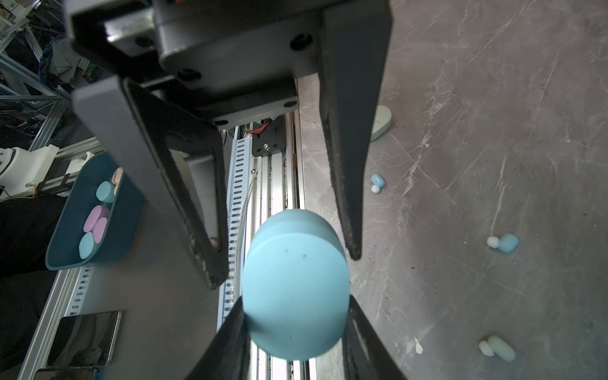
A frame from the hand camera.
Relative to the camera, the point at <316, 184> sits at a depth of 0.360 meters.
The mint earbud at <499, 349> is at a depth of 0.210 meters.
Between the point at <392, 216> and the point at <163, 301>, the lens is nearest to the point at <392, 216>.
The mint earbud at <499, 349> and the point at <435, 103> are 0.306 meters apart.
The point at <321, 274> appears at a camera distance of 0.074 meters.
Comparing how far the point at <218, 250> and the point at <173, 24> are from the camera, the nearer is the point at <173, 24>.
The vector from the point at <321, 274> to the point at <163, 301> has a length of 0.416 meters.
